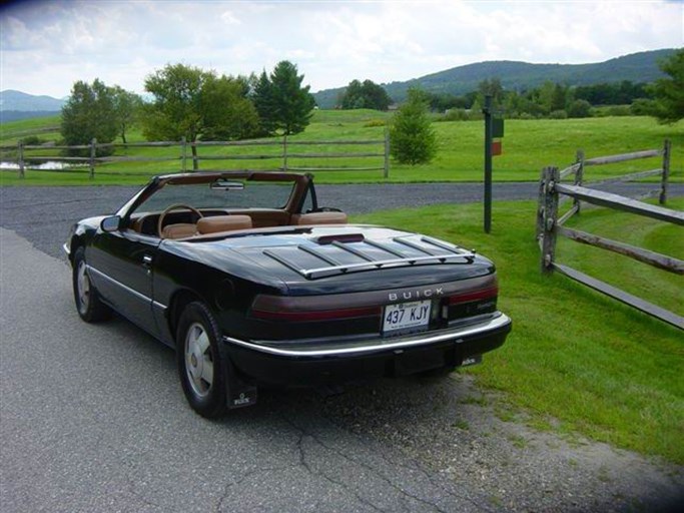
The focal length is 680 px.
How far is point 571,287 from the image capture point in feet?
23.7

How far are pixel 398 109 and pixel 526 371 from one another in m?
29.1

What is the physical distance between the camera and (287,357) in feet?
11.3

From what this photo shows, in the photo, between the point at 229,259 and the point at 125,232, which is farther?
the point at 125,232

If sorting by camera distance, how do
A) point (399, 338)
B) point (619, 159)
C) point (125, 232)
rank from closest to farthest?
point (399, 338) < point (125, 232) < point (619, 159)

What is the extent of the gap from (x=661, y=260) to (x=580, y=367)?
1.66 meters

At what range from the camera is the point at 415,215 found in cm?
1276

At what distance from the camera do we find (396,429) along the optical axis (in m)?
3.81

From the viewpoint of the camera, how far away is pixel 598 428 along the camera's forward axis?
3787 millimetres

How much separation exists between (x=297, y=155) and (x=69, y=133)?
1765 inches

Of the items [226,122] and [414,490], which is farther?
[226,122]

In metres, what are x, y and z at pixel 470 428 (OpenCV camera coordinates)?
(0.72, 0.97, 3.82)

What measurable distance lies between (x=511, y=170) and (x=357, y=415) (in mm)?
27152

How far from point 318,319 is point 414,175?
73.8 ft

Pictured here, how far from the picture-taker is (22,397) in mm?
4359

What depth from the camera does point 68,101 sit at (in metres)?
65.2

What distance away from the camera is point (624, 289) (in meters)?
7.46

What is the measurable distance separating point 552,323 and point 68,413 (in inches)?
157

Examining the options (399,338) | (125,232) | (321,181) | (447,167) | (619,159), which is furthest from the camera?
(447,167)

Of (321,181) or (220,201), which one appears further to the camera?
(321,181)

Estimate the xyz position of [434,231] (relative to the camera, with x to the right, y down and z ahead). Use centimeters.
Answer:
(142, -38, 1051)

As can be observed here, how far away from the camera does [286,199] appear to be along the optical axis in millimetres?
5773

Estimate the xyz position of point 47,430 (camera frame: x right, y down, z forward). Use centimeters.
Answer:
(-166, 98, 384)
